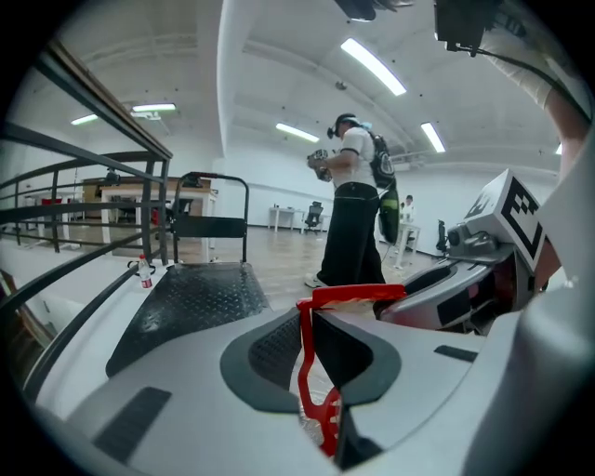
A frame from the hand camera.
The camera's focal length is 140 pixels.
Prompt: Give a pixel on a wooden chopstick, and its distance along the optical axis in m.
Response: No wooden chopstick in view, so I can't say.

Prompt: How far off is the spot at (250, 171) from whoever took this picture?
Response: Roughly 4.23 m

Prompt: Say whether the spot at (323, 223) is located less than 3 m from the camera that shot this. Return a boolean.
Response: False

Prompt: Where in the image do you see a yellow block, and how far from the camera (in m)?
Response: I can't see the yellow block here.

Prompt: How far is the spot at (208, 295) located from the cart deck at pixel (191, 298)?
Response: Roughly 0.09 m

